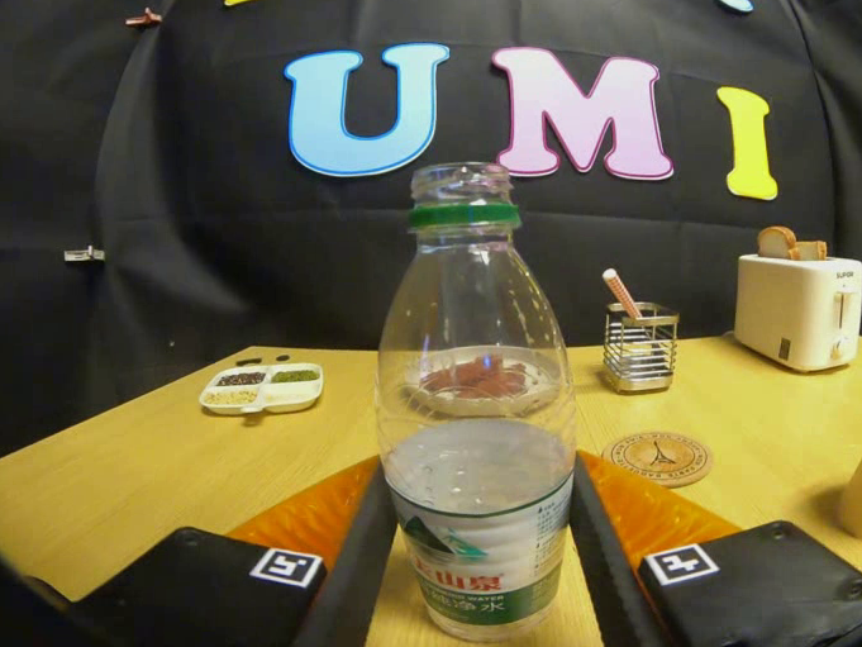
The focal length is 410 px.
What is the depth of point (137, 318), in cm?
65.7
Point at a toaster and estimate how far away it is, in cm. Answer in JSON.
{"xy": [796, 324], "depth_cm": 44.8}
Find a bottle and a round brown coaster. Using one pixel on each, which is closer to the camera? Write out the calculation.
Bottle: pixel (475, 384), depth ≈ 10.1 cm
Round brown coaster: pixel (666, 457), depth ≈ 26.5 cm
Comparison: 10.1 < 26.5
Closer: bottle
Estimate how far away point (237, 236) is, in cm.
67.1
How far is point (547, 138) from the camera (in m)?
0.695
